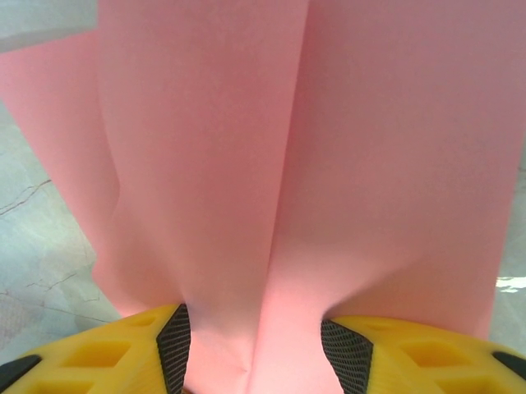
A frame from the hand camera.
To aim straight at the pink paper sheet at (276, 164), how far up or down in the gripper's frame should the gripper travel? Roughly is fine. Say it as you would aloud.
five centimetres up
